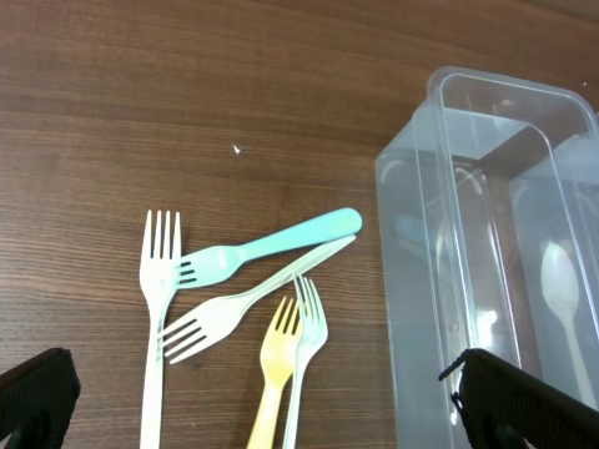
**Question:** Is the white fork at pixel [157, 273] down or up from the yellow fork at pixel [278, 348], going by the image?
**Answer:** up

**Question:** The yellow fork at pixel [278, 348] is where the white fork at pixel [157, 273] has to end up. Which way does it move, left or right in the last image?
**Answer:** right

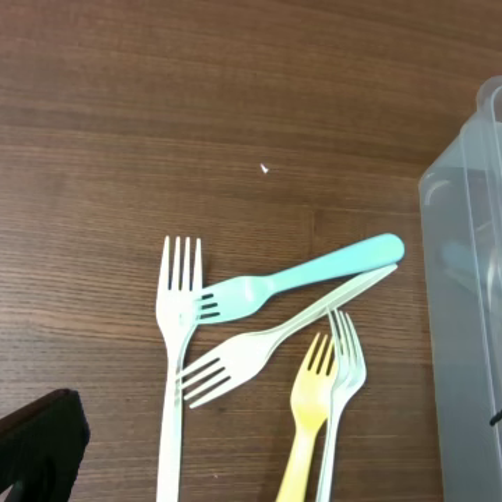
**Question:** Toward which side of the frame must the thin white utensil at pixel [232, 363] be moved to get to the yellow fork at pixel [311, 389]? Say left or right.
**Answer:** right

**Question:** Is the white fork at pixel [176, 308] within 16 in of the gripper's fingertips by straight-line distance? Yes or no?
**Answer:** yes

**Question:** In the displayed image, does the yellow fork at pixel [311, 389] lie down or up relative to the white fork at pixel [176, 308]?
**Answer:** down

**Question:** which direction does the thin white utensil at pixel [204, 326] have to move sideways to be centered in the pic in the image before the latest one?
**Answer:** right

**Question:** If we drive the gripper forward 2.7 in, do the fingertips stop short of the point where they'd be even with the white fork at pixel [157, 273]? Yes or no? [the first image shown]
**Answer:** yes

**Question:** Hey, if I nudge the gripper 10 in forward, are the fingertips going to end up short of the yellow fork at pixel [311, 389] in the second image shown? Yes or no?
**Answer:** no

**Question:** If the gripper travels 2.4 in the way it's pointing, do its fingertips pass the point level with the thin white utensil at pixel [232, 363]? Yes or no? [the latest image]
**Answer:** no

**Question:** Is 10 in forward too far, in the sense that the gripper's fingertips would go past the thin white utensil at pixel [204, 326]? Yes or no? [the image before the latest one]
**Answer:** yes

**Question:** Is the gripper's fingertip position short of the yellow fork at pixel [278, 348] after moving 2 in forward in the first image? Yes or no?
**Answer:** yes

